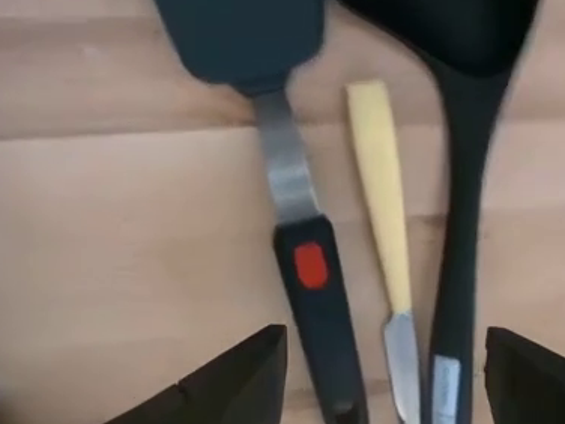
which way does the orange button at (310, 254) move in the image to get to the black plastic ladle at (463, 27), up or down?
up
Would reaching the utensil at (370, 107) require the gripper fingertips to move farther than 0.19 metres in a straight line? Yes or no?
no
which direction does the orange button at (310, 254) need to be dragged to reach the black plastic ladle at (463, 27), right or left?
right
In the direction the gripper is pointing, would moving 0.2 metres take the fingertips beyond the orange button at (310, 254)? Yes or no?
yes
